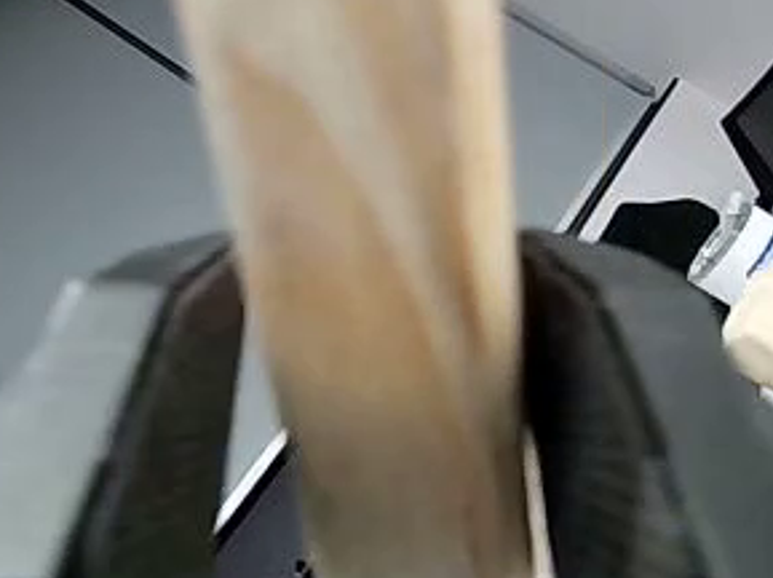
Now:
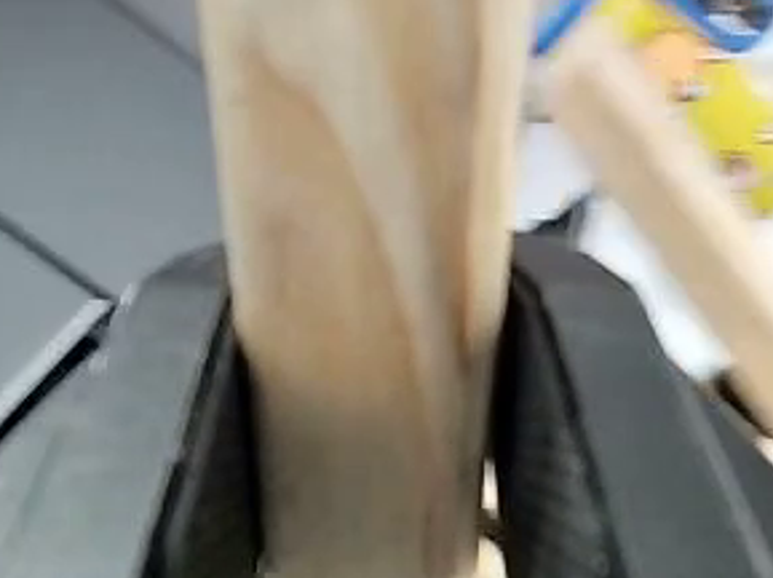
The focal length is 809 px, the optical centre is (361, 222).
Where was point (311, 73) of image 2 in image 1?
moved
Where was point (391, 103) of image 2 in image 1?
moved
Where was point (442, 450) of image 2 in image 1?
on the gripper
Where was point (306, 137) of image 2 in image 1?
moved
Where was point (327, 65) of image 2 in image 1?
moved
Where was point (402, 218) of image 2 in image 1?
moved
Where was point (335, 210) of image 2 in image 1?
moved
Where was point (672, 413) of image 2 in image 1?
on the gripper
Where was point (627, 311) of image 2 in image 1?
on the gripper
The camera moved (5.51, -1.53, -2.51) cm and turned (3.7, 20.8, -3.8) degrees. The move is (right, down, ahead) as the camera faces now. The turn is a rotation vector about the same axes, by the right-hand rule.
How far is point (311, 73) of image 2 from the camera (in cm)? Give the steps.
In image 1: it moved, so can't triangulate
Depth ≈ 6.3 cm
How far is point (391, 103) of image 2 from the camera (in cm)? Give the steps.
In image 1: it moved, so can't triangulate
Depth ≈ 6.4 cm
